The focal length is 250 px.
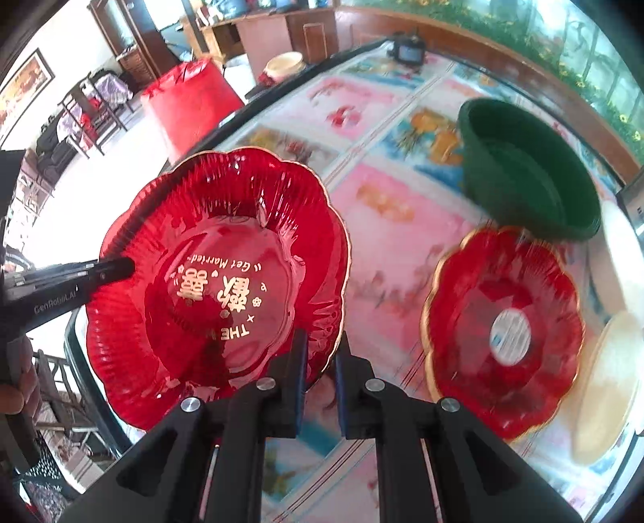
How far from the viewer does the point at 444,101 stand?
253mm

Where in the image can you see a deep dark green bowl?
(526, 177)

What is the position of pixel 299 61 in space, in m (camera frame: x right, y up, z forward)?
(-0.077, 0.780, 0.669)

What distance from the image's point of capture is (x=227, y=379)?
15.4 centimetres

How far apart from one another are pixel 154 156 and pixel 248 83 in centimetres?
87.6

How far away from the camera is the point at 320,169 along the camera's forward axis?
0.221m

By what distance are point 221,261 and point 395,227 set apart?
13.9 centimetres

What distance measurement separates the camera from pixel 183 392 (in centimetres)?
14.7

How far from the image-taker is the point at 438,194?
199mm

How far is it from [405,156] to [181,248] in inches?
8.84

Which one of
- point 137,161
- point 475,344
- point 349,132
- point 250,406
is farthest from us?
point 137,161

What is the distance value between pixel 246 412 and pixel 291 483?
0.129 metres

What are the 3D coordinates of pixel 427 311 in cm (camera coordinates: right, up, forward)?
(6.5, -2.4, 13.9)

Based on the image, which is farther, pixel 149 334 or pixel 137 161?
pixel 137 161

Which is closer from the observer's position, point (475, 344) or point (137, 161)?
point (475, 344)

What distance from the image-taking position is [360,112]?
0.250m

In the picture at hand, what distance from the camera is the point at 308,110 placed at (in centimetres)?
26.1

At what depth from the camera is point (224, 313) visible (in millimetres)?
169
